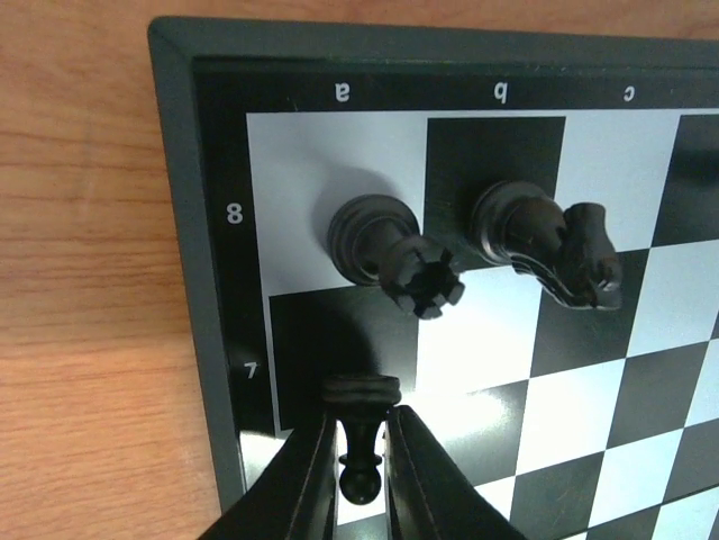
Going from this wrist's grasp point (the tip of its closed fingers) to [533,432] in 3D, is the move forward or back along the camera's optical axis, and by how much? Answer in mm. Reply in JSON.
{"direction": "forward", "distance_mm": 24}

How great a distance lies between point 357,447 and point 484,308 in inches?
1.62

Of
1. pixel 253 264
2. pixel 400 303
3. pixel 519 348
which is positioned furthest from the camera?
pixel 519 348

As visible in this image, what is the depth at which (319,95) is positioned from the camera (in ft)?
0.245

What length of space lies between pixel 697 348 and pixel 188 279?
0.464 ft

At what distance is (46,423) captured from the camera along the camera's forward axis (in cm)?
9.5

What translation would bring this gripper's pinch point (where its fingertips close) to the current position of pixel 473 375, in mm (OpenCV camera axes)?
(27, -10, 10)

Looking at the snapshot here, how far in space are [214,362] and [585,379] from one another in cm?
9.6

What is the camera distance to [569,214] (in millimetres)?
73

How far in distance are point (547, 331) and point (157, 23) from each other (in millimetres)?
102

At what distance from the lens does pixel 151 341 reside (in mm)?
96

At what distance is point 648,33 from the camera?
0.108m

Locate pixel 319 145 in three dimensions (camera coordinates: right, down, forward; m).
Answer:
(-0.006, -0.022, 0.077)

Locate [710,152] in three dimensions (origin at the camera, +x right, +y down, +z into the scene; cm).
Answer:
(8.6, -2.9, 10.5)

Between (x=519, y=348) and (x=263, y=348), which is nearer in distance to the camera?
(x=263, y=348)

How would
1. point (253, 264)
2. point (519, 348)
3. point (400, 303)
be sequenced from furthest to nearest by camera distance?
point (519, 348)
point (253, 264)
point (400, 303)

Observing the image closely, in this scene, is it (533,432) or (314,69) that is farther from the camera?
(533,432)

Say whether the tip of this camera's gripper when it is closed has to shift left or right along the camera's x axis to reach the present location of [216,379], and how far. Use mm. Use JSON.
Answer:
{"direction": "left", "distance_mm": 29}

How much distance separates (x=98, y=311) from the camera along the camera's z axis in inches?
3.57

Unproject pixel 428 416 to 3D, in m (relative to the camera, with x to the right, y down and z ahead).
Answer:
(0.017, 0.035, 0.106)

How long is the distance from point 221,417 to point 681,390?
134 mm

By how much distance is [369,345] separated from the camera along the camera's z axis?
0.094 m

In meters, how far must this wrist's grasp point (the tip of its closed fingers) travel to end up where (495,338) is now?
0.038

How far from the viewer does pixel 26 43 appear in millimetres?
73

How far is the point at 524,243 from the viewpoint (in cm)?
8.0

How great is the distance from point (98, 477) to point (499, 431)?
99 millimetres
